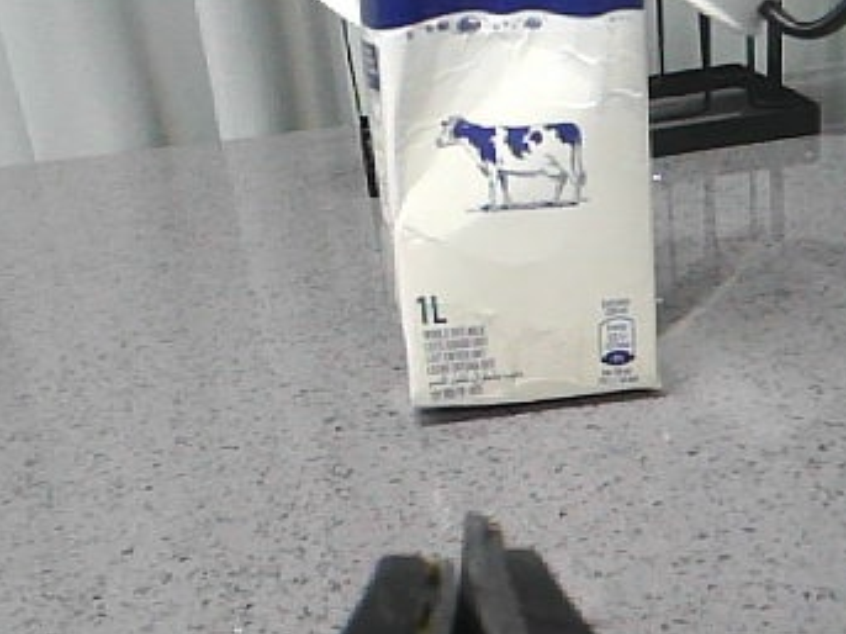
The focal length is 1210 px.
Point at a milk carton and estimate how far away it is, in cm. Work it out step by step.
Position in the image: (509, 112)
Edge pixels: (373, 112), (644, 102)
Size in pixels = sqrt((644 - 373)^2 + (112 - 102)^2) = 271 px
True size: about 7.2 cm
Distance = focal length * true size / size in pixels = 1210 * 7.2 / 271 = 32.1 cm
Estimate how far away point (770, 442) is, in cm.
32.3
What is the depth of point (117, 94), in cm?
75.2
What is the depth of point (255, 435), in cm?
36.6
